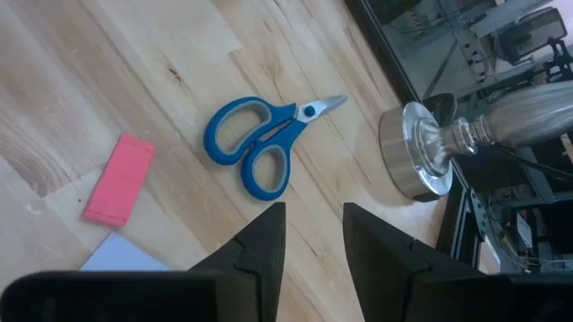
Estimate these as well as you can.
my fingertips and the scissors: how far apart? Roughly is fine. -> 15 cm.
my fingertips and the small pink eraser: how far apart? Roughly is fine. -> 11 cm.
